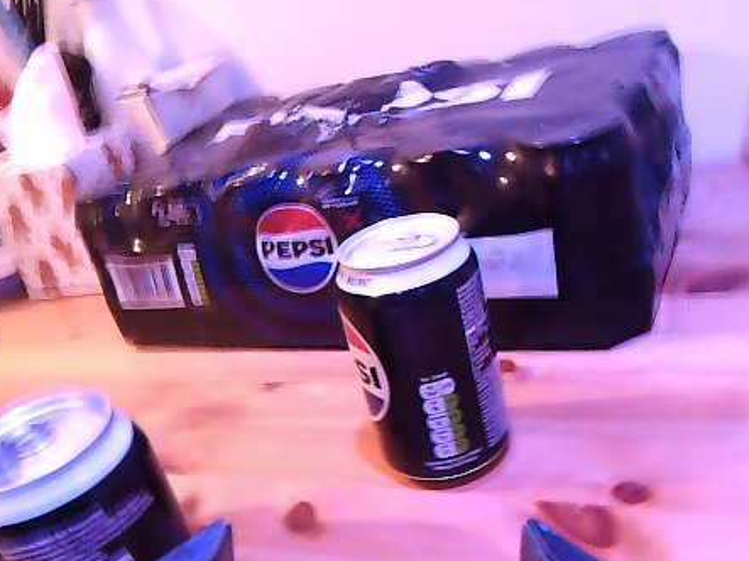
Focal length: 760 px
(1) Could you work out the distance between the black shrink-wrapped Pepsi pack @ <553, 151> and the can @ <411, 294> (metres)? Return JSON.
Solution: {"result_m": 0.136}
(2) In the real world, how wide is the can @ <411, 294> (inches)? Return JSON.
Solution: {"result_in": 2.4}
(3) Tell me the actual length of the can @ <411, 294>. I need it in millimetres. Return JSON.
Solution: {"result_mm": 123}
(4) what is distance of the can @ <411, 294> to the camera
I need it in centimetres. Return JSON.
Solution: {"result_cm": 31.1}
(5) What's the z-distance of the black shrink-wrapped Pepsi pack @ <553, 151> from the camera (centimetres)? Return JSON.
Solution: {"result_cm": 38.8}
